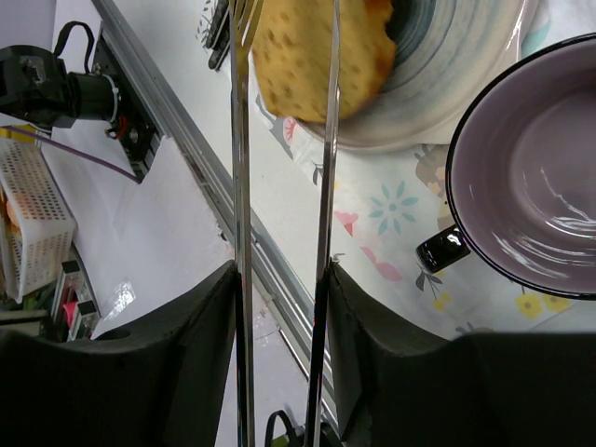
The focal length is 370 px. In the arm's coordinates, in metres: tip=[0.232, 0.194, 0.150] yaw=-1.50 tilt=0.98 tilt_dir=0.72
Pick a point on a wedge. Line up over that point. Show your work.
Wedge: pixel (298, 47)
Spot straight below the gripper: (424, 229)
Error right in the picture ≈ -0.054 m
Error up in the picture ≈ 0.111 m
Picture right, in the arm's axes = (cos(yaw), sin(yaw)) = (cos(-1.50), sin(-1.50)) = (0.071, -0.997)
Picture up, in the arm's axes = (-sin(yaw), cos(yaw)) = (0.997, 0.071)
Move = error right * picture right + error up * picture up = -0.054 * (0.071, -0.997) + 0.111 * (0.997, 0.071) = (0.107, 0.062) m
Goal = tip + move = (0.232, 0.194) + (0.107, 0.062) = (0.339, 0.256) m
Distance to move = sqrt(0.107^2 + 0.062^2) = 0.124 m
Lined up before the move (within 0.02 m)? 0.124 >= 0.02, so no
